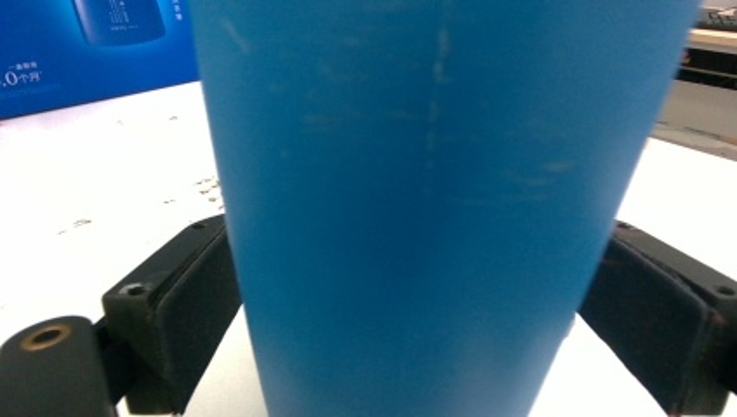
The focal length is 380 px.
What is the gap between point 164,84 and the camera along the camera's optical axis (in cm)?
38.2

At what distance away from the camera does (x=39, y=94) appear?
12.50 inches

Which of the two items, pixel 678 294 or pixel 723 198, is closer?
pixel 678 294

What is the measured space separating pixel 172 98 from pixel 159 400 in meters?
0.361

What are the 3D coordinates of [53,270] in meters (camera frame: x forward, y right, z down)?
(0.177, -0.149, 0.029)

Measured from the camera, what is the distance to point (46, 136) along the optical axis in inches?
11.39

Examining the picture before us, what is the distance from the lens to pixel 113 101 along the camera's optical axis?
1.157 feet

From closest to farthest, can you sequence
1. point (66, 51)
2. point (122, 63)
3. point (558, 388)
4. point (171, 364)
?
point (171, 364), point (558, 388), point (66, 51), point (122, 63)

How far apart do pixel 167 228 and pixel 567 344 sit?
0.201 m

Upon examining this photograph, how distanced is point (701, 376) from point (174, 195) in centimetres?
24.3

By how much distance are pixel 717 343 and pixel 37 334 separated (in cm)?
10.6

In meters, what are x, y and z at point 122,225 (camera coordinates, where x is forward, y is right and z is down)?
(0.205, -0.134, 0.009)

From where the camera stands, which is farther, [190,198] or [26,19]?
[26,19]

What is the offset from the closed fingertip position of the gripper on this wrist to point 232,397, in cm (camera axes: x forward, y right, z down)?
(1.9, -5.6, 6.0)

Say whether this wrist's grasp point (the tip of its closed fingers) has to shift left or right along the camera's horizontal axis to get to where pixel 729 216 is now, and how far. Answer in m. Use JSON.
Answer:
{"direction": "right", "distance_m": 0.209}

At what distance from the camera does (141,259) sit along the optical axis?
0.184 metres

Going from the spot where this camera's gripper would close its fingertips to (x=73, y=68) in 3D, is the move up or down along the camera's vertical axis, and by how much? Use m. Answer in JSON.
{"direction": "up", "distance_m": 0.128}

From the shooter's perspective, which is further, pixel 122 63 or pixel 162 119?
pixel 122 63

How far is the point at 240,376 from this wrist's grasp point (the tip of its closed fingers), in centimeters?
8.2

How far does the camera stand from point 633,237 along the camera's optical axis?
7.9 cm

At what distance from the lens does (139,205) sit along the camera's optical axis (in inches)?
8.64

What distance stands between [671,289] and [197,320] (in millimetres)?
87

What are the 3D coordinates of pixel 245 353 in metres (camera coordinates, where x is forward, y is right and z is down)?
(0.145, -0.047, 0.056)

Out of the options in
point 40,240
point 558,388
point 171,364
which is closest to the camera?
point 171,364

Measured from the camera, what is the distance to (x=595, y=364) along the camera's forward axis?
0.476 feet

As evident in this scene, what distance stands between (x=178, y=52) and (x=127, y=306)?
391mm

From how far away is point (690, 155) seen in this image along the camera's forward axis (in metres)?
0.292
